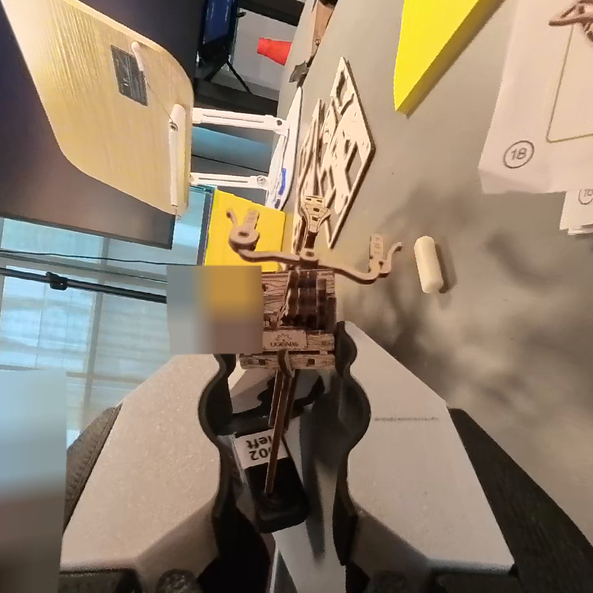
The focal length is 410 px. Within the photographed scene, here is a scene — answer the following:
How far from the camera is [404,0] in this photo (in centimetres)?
28.4

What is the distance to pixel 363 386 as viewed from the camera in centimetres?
9.9

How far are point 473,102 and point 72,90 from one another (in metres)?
0.616

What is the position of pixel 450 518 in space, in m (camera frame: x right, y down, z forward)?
(0.026, 0.038, 0.065)

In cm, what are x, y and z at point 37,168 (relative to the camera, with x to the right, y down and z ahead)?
(-90.7, -42.5, 149.4)

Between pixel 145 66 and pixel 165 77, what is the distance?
0.082 feet

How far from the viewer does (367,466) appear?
0.246 feet

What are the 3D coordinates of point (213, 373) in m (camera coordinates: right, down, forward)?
(-0.022, 0.021, 0.103)

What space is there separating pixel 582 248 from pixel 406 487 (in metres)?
0.096

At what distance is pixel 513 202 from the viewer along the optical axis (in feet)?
0.519

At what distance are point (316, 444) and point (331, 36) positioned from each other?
438 mm

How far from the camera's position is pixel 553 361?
124 mm

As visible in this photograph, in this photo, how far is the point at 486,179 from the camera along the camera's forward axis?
0.356 ft

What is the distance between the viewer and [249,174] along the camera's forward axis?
10.564 ft

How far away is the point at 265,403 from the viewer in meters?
0.277

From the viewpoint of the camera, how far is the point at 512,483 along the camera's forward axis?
0.072 meters
